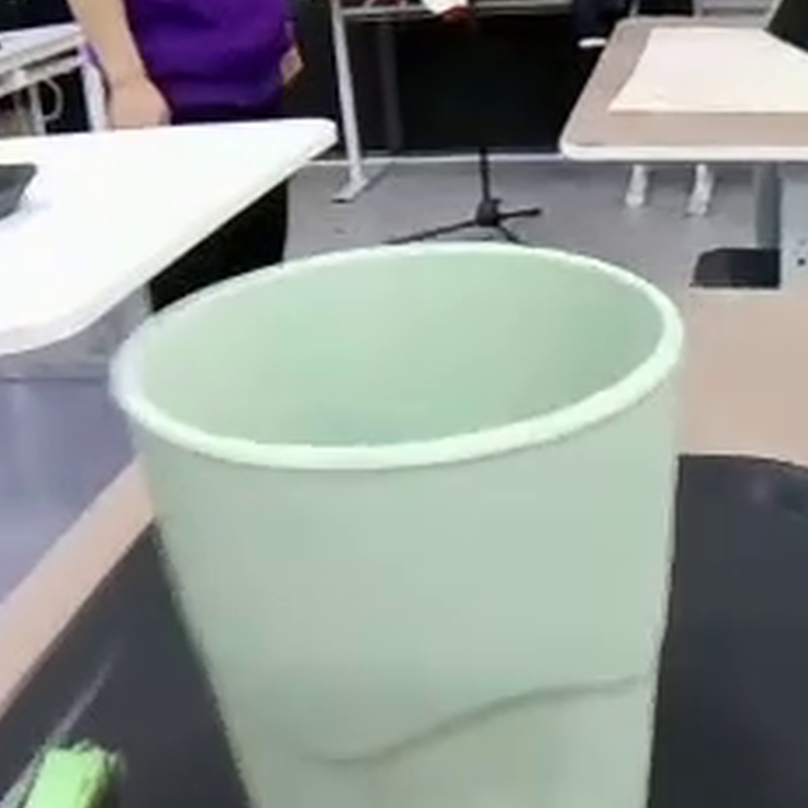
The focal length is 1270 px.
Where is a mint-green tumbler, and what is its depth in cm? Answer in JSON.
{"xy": [491, 501], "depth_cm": 16.2}
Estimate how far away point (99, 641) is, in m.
0.406
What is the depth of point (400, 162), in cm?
436.0
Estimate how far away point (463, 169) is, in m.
4.328
